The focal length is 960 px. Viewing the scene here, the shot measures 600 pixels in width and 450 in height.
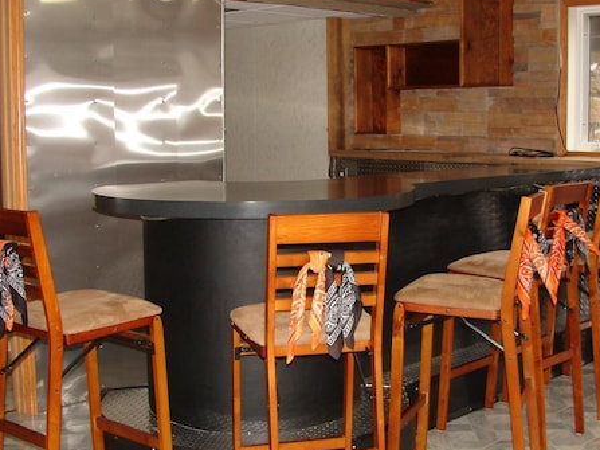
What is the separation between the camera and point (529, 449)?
12.9ft

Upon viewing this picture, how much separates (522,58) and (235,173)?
2726mm

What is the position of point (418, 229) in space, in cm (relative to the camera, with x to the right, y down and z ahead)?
(52, 2, 420)

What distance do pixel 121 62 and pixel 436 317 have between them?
209 cm

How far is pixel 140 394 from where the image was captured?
388 cm

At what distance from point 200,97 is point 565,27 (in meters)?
2.29

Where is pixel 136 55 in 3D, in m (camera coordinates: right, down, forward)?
(-0.82, -0.85, 4.85)

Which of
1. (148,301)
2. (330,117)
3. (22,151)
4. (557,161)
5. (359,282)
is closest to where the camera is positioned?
(359,282)

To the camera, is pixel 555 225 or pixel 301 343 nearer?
pixel 301 343

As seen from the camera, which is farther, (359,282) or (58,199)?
(58,199)

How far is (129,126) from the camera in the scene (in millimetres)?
4860

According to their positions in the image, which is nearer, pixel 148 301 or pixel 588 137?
pixel 148 301

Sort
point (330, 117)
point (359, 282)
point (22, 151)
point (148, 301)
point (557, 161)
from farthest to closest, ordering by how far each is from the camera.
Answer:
point (330, 117) > point (557, 161) > point (22, 151) > point (148, 301) > point (359, 282)

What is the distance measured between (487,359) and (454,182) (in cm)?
86

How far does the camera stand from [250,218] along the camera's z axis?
3.14 metres

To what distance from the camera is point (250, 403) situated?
3479mm

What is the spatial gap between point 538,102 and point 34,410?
3.45 metres

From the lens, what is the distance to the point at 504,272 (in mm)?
3780

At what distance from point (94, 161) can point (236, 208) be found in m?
1.83

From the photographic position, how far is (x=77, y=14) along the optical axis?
4.61 m

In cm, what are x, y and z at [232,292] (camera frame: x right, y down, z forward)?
(-24, 24, 342)

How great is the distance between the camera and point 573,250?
13.1 ft

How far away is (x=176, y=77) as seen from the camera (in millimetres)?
5022
